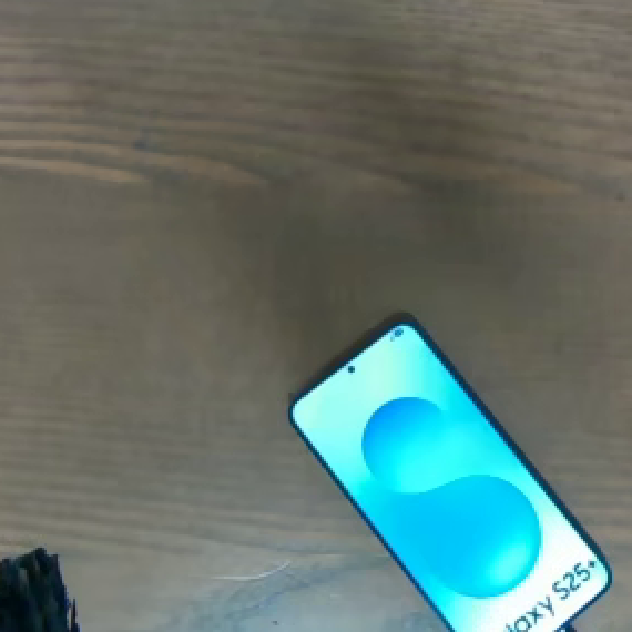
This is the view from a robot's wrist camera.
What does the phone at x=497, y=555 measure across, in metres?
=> About 0.075 metres
